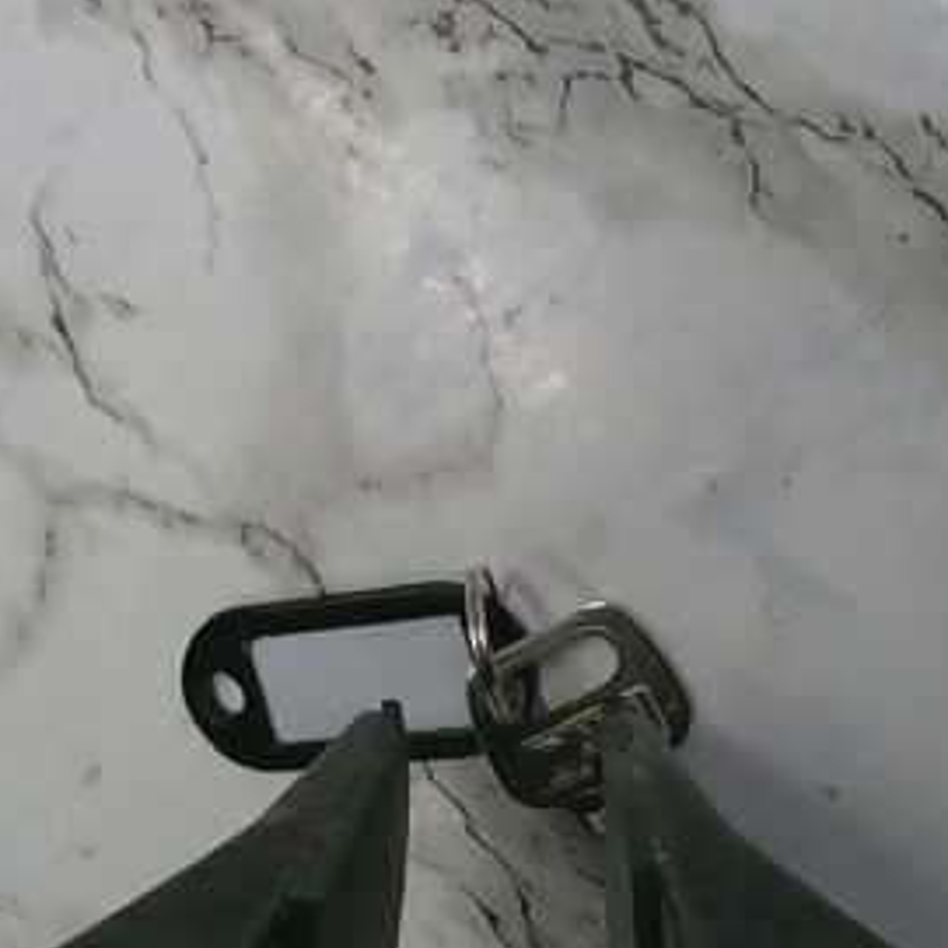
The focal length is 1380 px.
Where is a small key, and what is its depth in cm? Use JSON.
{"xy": [543, 757], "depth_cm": 16.2}
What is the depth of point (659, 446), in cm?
15.3
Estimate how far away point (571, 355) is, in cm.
15.4
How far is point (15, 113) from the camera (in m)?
0.174
